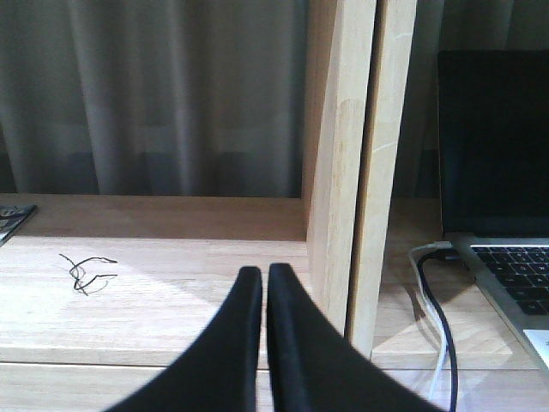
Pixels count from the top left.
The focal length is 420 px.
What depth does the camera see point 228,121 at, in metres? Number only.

0.641

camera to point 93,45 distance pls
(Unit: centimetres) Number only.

59.1

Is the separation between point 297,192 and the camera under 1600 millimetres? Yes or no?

yes

